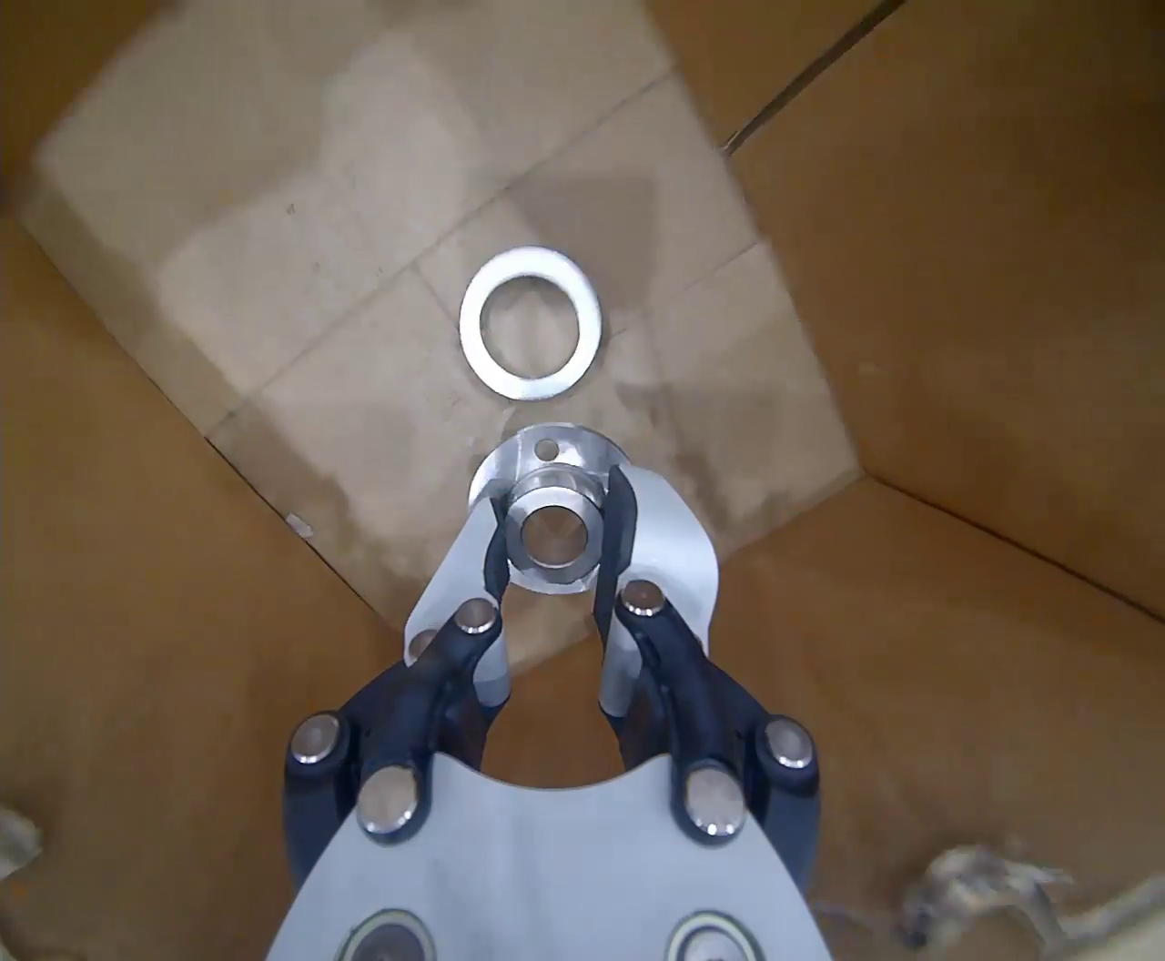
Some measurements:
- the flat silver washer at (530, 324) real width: 53 mm
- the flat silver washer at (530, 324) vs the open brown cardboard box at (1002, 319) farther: the flat silver washer
